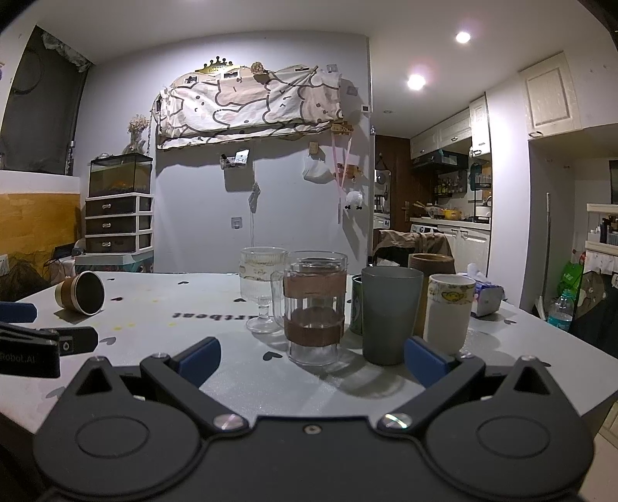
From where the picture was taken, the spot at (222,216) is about 1.33 metres away.
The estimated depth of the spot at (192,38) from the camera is 1.12 metres.
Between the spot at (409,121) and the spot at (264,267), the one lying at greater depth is the spot at (409,121).
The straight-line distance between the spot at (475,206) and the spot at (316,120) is 1.57 metres.
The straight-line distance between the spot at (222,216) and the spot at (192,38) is 1.10 metres.
